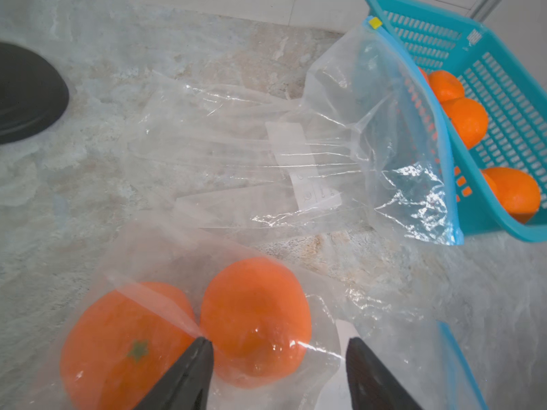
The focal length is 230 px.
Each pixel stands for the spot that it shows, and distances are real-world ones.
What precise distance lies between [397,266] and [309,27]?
44.2 centimetres

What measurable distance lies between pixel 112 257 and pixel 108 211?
4.0 centimetres

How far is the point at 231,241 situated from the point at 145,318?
0.090 m

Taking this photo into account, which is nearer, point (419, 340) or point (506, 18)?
point (419, 340)

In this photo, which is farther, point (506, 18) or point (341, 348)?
point (506, 18)

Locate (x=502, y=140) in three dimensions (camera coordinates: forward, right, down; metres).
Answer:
(0.357, 0.372, -0.097)

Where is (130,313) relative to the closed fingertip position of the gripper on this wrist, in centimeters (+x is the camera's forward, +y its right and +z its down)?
(5.1, -9.3, 1.0)

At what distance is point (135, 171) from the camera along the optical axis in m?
0.227

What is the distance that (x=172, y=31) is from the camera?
332 mm

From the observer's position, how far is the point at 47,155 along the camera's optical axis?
0.710ft

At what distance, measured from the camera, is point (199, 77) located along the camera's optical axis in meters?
0.305

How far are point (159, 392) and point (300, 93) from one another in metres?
0.351

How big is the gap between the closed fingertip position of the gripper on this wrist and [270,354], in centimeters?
5.5

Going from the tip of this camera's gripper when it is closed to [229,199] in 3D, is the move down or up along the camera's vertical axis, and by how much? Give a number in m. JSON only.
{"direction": "up", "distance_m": 0.058}

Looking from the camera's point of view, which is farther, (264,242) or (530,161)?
(530,161)

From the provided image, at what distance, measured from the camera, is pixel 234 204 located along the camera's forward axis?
0.235 meters

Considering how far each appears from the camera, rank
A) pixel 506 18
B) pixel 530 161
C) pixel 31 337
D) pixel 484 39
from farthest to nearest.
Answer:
pixel 506 18 → pixel 484 39 → pixel 530 161 → pixel 31 337

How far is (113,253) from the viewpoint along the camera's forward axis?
192mm

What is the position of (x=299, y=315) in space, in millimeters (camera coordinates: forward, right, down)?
(154, 18, 71)

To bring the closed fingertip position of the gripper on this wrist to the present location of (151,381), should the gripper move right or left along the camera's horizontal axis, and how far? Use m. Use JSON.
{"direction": "left", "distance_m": 0.072}

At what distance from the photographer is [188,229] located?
213 mm

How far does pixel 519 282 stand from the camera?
0.942 ft

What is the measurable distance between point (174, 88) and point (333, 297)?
286 millimetres

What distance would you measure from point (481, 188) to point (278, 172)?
0.188 m

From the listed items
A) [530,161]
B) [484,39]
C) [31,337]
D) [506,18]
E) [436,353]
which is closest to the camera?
[31,337]

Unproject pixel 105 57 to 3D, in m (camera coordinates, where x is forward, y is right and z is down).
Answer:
(0.283, -0.197, -0.162)

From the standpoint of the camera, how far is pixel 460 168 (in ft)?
0.656
